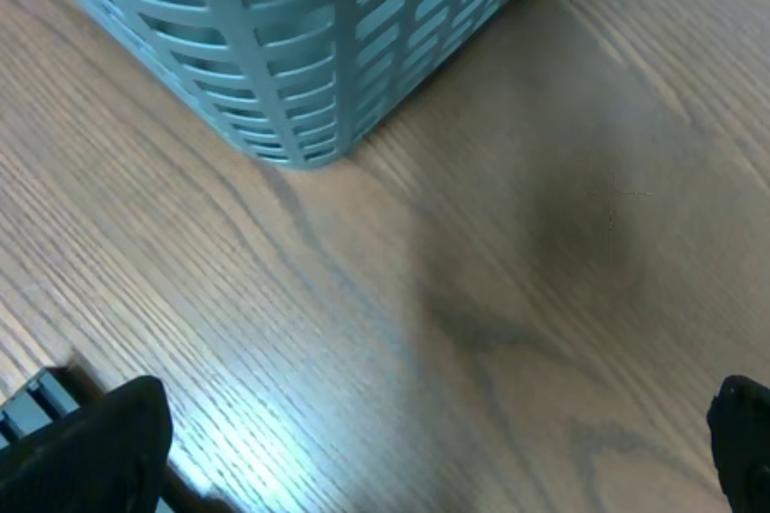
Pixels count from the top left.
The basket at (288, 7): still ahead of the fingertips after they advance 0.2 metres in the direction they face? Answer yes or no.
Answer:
no
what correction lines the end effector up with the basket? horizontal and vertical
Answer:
left 0.04 metres, up 0.05 metres
